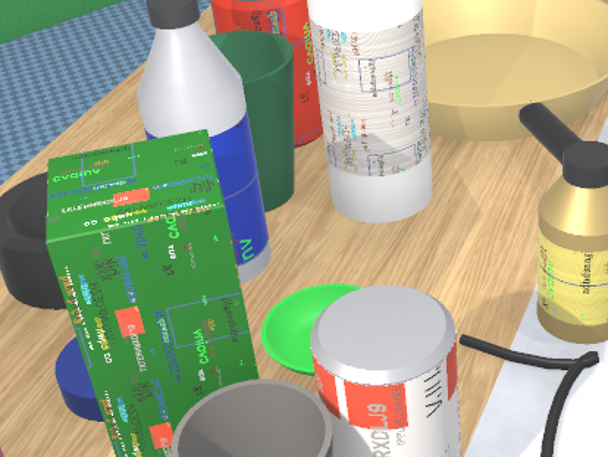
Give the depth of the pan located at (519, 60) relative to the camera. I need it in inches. 35.7 inches
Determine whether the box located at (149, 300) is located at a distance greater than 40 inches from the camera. No
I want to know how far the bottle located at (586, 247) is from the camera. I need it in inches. 22.3 inches
